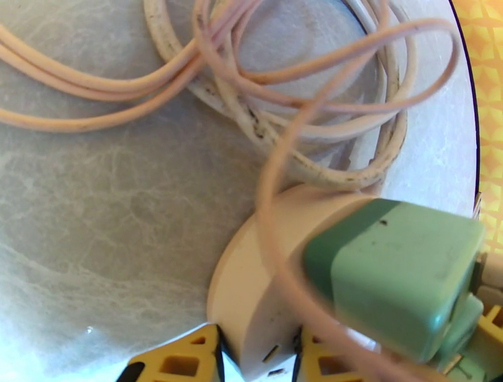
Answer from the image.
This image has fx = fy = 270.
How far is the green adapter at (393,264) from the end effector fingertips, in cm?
5.7 cm
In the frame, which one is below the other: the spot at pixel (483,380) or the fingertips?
the spot at pixel (483,380)
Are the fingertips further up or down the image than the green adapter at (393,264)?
down
